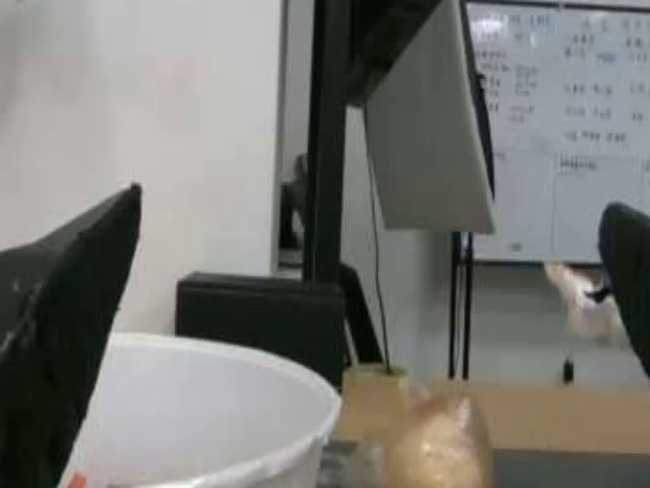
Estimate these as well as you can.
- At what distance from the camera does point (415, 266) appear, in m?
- Close to 3.1 metres.
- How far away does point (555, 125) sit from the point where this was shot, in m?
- The depth is 3.0 metres.
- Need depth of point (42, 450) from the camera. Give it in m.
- 0.1 metres, roughly.
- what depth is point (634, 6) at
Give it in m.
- About 3.0 metres.
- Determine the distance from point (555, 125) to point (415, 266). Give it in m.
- Straight line: 0.9 metres.
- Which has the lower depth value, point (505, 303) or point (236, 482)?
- Going with point (236, 482).
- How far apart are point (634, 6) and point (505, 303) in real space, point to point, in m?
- roughly 1.3 metres
